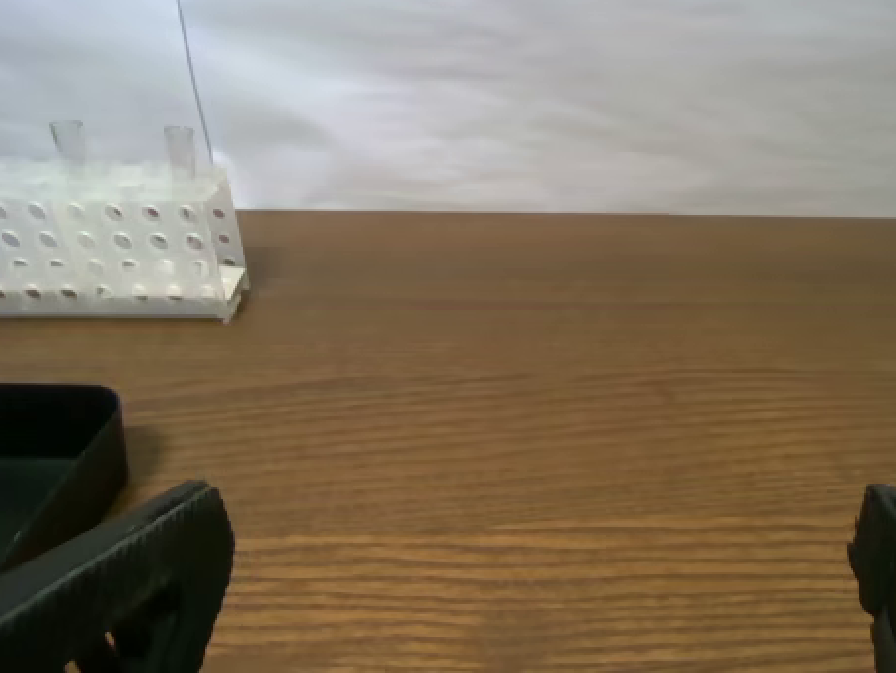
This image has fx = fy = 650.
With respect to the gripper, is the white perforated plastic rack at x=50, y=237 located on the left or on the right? left
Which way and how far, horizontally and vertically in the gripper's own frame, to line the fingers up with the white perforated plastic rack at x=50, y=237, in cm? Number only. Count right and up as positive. [-31.7, -7.1]
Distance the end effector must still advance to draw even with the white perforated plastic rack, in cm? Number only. 30.6
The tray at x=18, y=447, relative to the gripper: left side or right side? left
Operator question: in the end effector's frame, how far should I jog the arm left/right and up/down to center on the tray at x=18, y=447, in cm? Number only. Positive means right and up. [-26.5, -13.3]
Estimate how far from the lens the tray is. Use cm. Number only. 32.2
